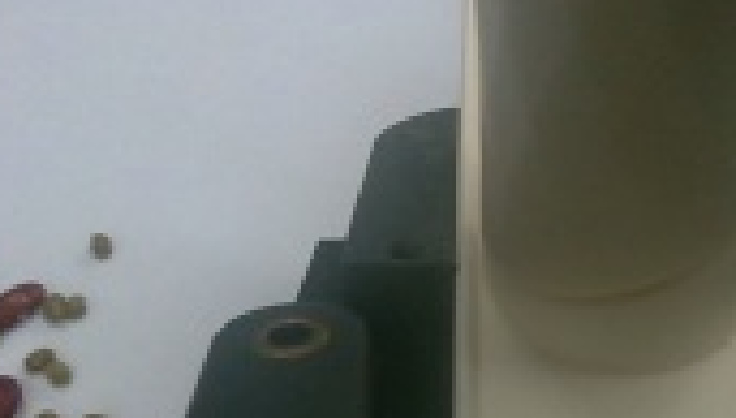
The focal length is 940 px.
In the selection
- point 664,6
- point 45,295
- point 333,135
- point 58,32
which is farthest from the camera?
point 58,32

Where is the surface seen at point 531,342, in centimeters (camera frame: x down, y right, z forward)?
(1.2, 1.4, 8.0)

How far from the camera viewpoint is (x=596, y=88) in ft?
0.210

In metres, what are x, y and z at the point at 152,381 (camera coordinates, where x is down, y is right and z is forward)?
(0.032, -0.039, 0.182)

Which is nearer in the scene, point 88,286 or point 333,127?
point 88,286

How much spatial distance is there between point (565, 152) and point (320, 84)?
17.9 cm

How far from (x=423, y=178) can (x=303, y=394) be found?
0.110ft

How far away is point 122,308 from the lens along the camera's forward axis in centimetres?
19.3

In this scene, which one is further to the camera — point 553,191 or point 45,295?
point 45,295

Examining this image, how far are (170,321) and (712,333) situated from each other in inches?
5.27

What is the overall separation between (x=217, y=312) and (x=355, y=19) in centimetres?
10.6

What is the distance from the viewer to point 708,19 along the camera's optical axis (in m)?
0.058

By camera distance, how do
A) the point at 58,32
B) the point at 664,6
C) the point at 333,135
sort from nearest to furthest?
1. the point at 664,6
2. the point at 333,135
3. the point at 58,32

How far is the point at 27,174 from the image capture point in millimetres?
217

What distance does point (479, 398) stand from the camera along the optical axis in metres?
0.077

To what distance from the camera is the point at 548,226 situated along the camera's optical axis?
0.245ft

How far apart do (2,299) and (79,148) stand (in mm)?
47

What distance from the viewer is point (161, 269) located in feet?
0.657

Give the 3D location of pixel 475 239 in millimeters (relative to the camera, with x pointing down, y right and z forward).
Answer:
(3, 10, 89)

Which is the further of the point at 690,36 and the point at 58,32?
the point at 58,32

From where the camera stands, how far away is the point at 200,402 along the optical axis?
68 millimetres

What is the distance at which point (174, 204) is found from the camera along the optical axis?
0.212 meters
